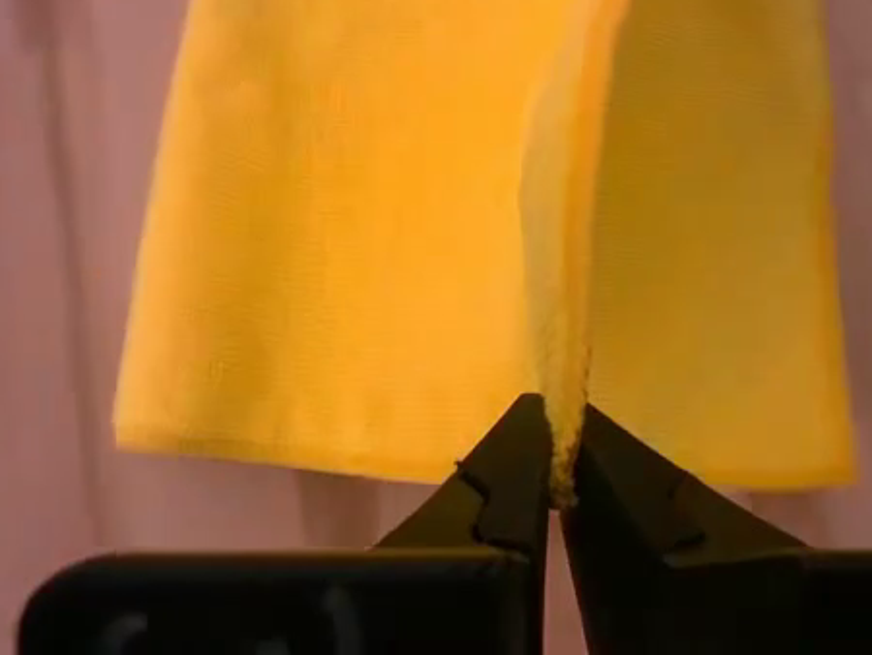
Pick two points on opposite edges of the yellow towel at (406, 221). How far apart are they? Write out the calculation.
Physical size ≈ 20.6 cm
Endpoints: (148, 221), (830, 221)
Size in pixels = 830 − 148 = 682 px
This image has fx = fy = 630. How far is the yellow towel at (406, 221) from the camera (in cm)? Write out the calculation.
Depth = focal length × physical size ÷ size in pixels = 630 × 20.6 ÷ 682 = 19.0 cm
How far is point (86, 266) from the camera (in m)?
0.177
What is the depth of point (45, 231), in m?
0.177
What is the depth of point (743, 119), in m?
0.201
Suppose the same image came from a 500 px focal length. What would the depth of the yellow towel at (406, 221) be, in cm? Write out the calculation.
Depth = focal length × physical size ÷ size in pixels = 500 × 20.6 ÷ 682 = 15.1 cm
